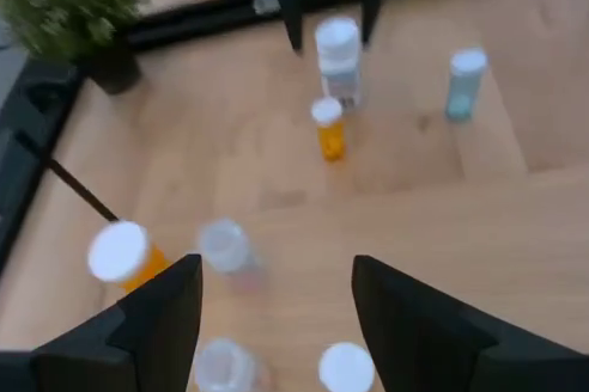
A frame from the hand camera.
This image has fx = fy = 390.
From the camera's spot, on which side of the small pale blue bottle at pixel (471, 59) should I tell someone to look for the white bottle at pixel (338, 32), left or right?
left

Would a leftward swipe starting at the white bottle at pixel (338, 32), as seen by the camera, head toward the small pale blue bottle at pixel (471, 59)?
no

